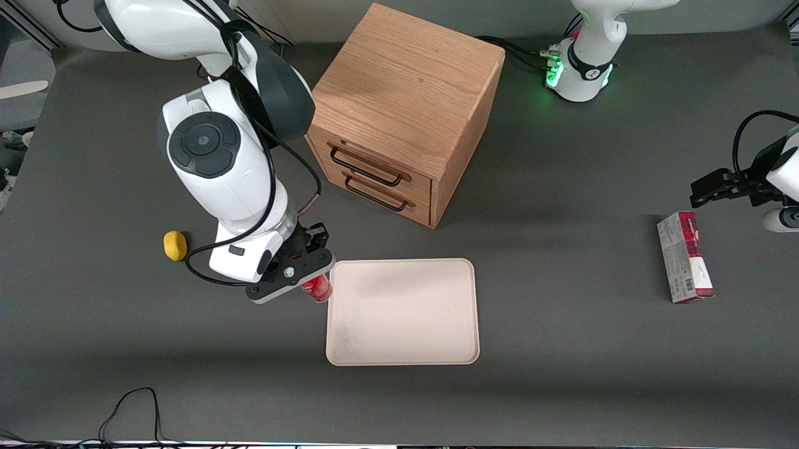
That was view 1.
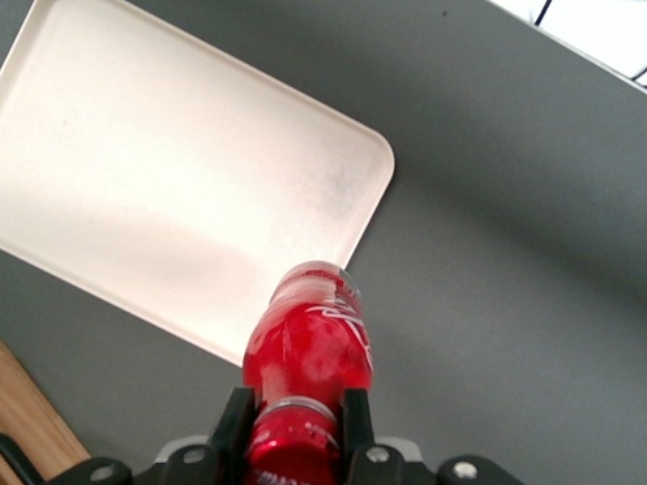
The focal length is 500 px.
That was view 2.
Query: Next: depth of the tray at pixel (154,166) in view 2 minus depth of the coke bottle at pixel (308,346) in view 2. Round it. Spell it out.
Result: thirteen inches
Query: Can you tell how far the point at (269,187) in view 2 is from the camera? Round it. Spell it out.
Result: twenty inches
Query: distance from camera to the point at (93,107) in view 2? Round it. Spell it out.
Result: nineteen inches
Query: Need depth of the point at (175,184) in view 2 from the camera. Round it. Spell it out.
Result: twenty inches
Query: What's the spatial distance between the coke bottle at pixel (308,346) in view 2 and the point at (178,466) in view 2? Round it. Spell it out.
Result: three inches
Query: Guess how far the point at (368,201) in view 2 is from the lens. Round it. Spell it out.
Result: twenty inches
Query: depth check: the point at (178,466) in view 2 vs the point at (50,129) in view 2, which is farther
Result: the point at (50,129) in view 2
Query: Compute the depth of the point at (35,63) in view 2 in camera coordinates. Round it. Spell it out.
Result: nineteen inches
